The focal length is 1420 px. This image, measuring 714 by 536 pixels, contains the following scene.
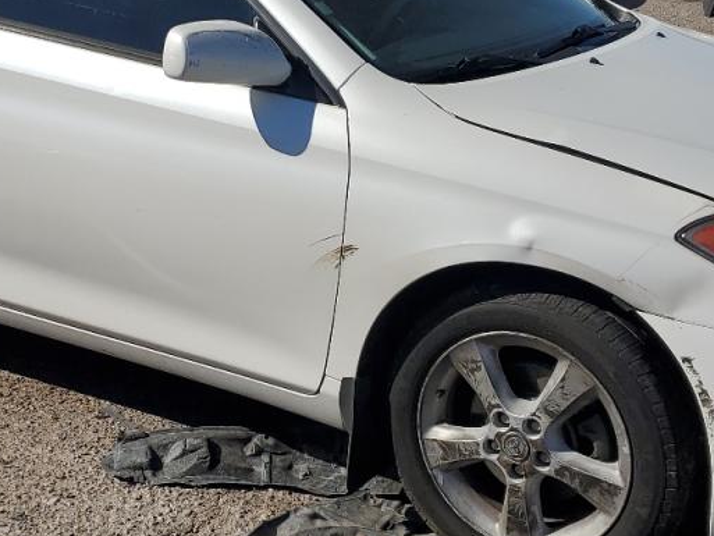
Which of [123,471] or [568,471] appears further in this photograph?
[123,471]

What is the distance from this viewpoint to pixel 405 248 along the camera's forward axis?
3357 millimetres

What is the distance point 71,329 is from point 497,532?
1.32 meters

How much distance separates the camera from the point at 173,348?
12.4 feet

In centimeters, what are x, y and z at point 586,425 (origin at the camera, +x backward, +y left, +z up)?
(-333, -53, -36)

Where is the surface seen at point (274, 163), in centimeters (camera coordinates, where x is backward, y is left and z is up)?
(-350, 20, 26)

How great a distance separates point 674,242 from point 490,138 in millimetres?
509

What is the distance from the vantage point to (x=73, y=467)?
12.9 ft

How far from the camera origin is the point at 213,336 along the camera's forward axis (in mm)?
3701

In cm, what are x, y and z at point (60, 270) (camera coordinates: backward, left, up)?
(-389, 82, -1)

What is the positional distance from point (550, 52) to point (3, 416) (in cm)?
193

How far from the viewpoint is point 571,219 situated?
3198 mm

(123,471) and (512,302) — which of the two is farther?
(123,471)

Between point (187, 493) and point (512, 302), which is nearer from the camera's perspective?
point (512, 302)

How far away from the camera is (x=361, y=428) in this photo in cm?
361

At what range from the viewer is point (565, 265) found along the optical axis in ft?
10.5

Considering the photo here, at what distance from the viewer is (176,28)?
3.51 m

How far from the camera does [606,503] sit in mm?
3279

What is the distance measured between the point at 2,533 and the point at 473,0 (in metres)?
1.99

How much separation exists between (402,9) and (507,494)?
4.47ft

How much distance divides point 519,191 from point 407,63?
57 cm
